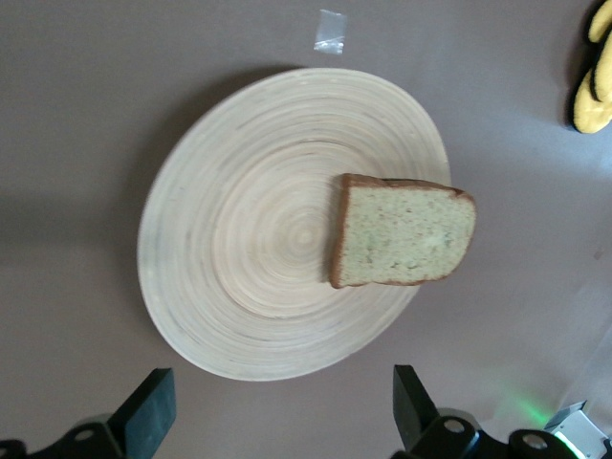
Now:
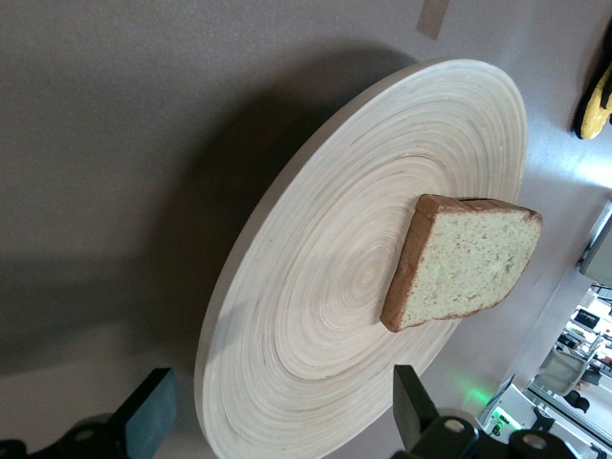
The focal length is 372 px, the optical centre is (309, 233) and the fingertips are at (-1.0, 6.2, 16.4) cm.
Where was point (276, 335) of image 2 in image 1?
[216, 267]
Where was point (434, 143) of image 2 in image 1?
[337, 131]
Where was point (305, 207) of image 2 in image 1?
[213, 171]
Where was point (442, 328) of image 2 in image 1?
[396, 297]
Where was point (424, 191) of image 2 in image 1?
[345, 171]
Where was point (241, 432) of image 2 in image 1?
[186, 329]
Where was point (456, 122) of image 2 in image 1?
[351, 114]
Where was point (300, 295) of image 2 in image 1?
[235, 241]
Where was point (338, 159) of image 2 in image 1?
[230, 139]
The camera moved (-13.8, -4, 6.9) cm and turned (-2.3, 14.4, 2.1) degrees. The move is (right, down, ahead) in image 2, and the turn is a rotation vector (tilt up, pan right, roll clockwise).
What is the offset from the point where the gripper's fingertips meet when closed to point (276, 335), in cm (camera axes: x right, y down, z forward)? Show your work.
In image 1: (216, 267)
Lens distortion: small
Without the rotation = (216, 267) rotated by (2.3, -14.4, -2.1) degrees = (109, 260)
Disparity in x = 109 − 276 = -167 px
Pixels from centre = 109 − 309 = -200 px
Depth = (focal length × move right − pixels from centre × move ahead) ÷ disparity = (372 × (-13.8) − (-200) × 6.9) ÷ (-167) = (-5133.6 − (-1380)) ÷ (-167) = -3753.6 ÷ (-167) = 22.5 cm
Right of the camera = (x − centre x) × depth ÷ focal length = (276 − 309) × 22.5 ÷ 372 = -2.0 cm
Down from the camera = (y − centre y) × depth ÷ focal length = (335 − 233) × 22.5 ÷ 372 = 6.2 cm
From the fingertips = (right, down, depth) − fingertips = (-2.0, 6.2, 22.5) − (-1.0, 6.2, 16.4) = (-1.0, 0.0, 6.1) cm
Is that point where the fingertips would close? no
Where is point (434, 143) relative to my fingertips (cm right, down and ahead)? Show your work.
In image 1: (337, 131)
Lens distortion: small
Without the rotation = (337, 131) rotated by (2.3, -14.4, -2.1) degrees = (238, 114)
Disparity in x = 238 − 434 = -196 px
Pixels from centre = 238 − 309 = -71 px
Depth = (focal length × move right − pixels from centre × move ahead) ÷ disparity = (372 × (-13.8) − (-71) × 6.9) ÷ (-196) = (-5133.6 − (-489.9)) ÷ (-196) = -4643.7 ÷ (-196) = 23.7 cm
Right of the camera ≈ 8.1 cm
Down from the camera ≈ -5.8 cm
From the fingertips = (right, down, depth) − fingertips = (8.1, -5.8, 23.7) − (-1.0, 6.2, 16.4) = (9.1, -12.0, 7.3) cm
Is that point where the fingertips would close? no
